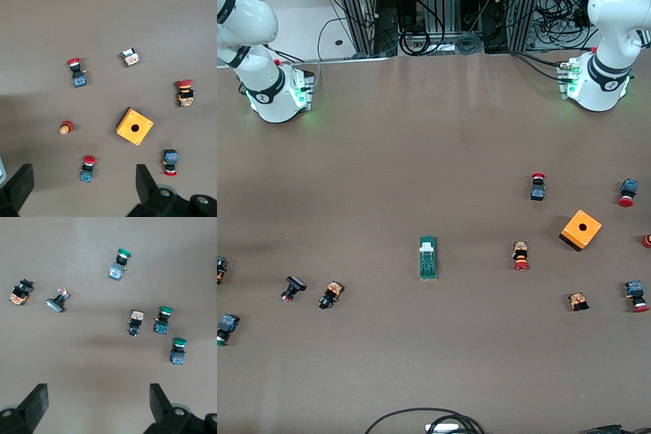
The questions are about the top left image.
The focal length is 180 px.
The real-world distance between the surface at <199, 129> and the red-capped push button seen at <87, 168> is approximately 366 millimetres.
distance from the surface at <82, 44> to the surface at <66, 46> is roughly 49 millimetres
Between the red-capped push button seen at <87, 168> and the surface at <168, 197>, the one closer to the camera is the surface at <168, 197>.
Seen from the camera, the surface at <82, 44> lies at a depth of 501 millimetres.
